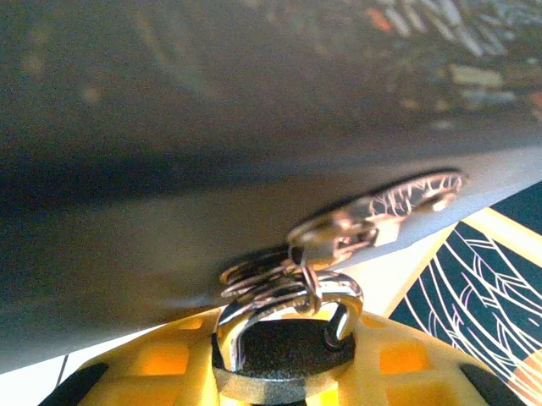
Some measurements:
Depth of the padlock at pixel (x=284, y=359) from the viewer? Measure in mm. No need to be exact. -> Maybe 70 millimeters.
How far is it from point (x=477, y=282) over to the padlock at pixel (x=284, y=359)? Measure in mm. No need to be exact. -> Roughly 625 millimeters in a straight line.
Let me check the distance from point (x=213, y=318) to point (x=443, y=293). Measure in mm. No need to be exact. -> Roughly 631 millimeters in a straight line.
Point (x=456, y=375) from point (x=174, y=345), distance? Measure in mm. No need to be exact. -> Best guess: 55 millimeters.
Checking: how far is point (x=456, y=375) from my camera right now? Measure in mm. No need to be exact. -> Looks like 60 millimeters.
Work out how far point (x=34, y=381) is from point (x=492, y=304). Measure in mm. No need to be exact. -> Looks like 636 millimeters.
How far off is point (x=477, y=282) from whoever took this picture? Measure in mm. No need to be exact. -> 574 millimeters, roughly.
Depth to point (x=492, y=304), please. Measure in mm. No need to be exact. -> 560 millimeters from the camera.
